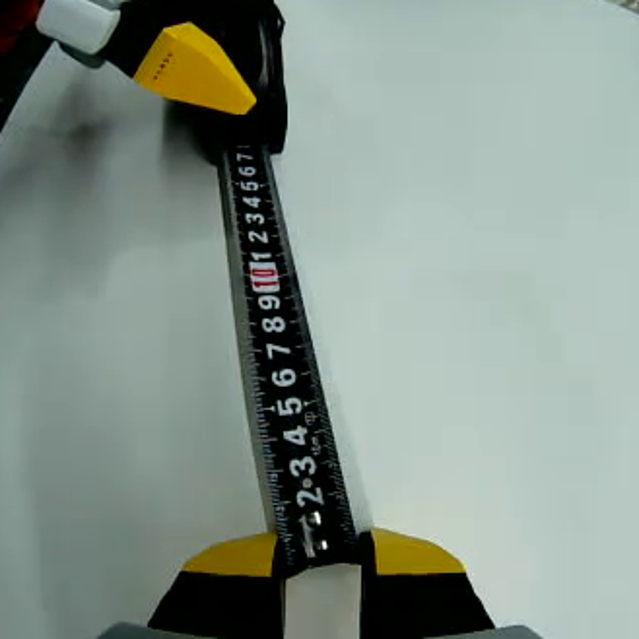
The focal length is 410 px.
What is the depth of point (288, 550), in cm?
10.2
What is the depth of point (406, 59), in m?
0.230
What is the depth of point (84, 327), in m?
0.157
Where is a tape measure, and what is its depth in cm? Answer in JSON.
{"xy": [290, 422], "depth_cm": 12.1}
